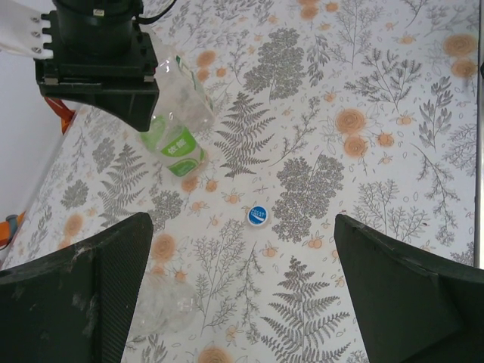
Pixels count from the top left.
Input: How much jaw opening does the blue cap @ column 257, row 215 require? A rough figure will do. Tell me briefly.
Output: Looks like 3 cm.
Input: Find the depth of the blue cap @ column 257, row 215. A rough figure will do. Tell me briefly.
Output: Close to 39 cm.
